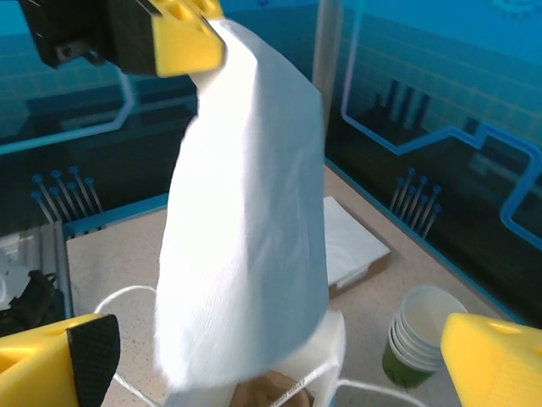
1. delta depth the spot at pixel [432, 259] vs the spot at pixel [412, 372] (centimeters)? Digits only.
25.8
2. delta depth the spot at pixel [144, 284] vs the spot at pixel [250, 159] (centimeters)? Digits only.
48.2
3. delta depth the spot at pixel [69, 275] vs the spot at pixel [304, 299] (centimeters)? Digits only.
46.4
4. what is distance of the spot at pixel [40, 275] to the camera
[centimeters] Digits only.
51.6
